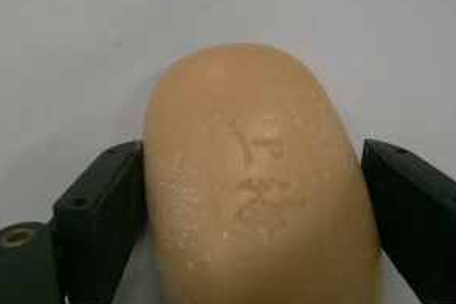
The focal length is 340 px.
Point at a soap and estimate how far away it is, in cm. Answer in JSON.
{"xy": [262, 220], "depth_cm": 6.9}
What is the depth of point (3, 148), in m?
0.110
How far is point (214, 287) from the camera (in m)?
0.066
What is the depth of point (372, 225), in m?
0.077
